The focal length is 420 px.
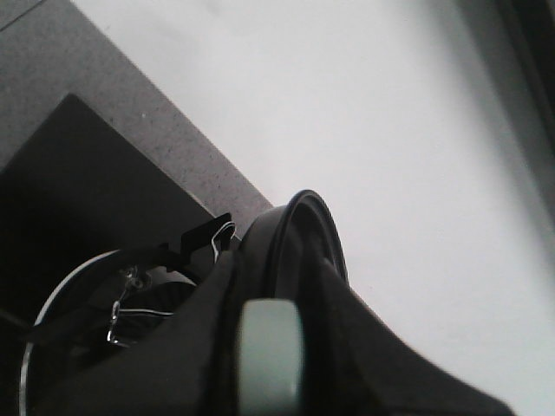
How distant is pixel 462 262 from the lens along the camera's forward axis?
1.970 feet

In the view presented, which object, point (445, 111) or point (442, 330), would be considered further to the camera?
point (442, 330)

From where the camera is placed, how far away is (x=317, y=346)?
3.55 inches

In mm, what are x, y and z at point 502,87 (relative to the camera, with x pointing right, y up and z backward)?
(220, 99, -421)

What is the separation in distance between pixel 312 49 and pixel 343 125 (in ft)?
0.30

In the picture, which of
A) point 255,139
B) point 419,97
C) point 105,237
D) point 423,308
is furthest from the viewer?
point 423,308

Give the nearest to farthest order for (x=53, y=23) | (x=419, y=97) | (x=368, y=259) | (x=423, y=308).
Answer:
(x=53, y=23), (x=419, y=97), (x=368, y=259), (x=423, y=308)

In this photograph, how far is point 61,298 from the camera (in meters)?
0.25

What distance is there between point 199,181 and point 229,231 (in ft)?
0.45

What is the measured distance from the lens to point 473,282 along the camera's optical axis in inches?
24.74

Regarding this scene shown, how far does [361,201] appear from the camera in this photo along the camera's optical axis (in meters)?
0.54

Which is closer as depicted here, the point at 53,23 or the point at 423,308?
the point at 53,23

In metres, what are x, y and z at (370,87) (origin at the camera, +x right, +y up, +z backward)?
(0.093, 0.103, -0.430)

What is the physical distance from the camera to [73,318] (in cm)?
19.9

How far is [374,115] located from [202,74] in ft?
0.60

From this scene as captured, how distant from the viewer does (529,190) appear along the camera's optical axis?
0.51 metres

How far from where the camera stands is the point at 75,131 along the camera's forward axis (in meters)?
0.33

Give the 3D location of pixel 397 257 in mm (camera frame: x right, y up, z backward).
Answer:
(169, -98, -605)

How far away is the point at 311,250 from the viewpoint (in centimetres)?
22.3

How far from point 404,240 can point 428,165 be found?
0.13 meters

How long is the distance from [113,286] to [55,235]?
0.164 ft

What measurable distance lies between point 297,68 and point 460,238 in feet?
1.07
